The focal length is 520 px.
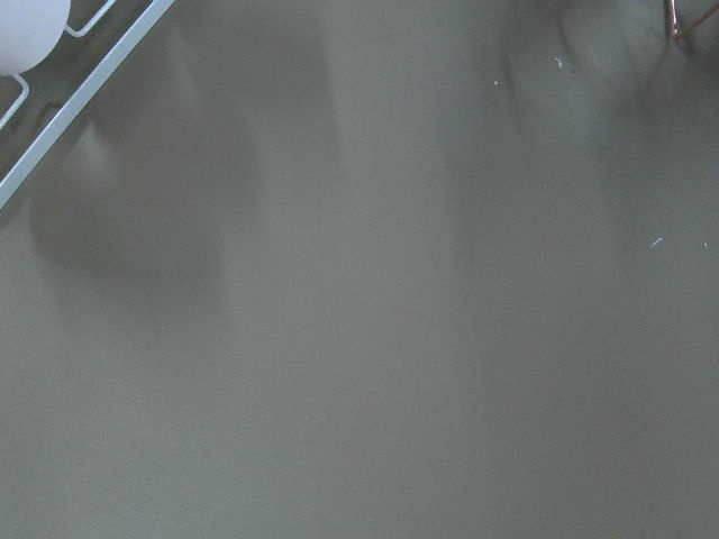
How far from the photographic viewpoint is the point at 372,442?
12.51 inches

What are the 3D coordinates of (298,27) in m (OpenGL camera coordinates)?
(-0.041, 0.162, -0.344)

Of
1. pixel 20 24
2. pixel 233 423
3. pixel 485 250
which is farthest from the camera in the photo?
pixel 485 250

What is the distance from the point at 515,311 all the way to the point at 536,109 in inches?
5.33

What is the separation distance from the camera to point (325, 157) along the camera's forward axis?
0.336 metres

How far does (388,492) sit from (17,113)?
0.328m

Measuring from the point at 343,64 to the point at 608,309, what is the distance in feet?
0.768

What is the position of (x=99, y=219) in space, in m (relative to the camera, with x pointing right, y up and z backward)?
(-0.161, 0.033, -0.324)

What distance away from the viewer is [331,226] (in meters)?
0.331

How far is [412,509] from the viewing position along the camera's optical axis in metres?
0.315

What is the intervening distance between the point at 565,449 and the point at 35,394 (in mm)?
323

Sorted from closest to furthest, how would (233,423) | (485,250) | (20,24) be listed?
1. (20,24)
2. (233,423)
3. (485,250)

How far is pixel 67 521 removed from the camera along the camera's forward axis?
30.3cm

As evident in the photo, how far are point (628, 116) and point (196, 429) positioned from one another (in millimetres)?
344

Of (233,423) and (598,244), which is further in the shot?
(598,244)

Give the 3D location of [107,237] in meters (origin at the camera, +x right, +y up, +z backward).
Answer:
(-0.156, 0.022, -0.323)

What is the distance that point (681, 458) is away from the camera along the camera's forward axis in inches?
12.88

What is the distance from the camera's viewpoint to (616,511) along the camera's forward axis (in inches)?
12.65

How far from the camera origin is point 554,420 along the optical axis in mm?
326

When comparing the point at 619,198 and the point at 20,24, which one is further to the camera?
the point at 619,198

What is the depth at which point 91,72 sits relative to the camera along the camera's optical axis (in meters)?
0.325

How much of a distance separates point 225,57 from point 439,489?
0.304m

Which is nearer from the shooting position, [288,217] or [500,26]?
[288,217]
